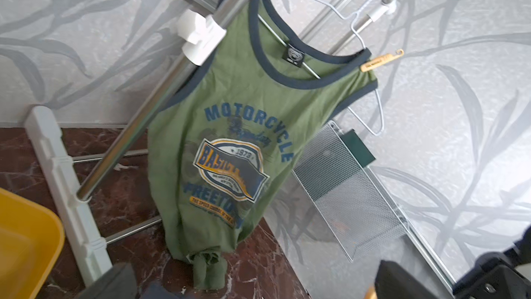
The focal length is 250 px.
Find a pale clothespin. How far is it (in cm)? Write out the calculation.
Position in the image: (388, 57)
Edges: (360, 68), (403, 51)
Size in pixels = √((403 − 360)² + (68 − 51)²) = 46 px
Actual size ≈ 8.7 cm
Depth = focal length × actual size / size in pixels = 250 × 8.7 / 46 = 47.3 cm
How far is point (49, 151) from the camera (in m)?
0.449
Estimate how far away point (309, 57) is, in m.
0.467
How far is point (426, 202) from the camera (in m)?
0.714
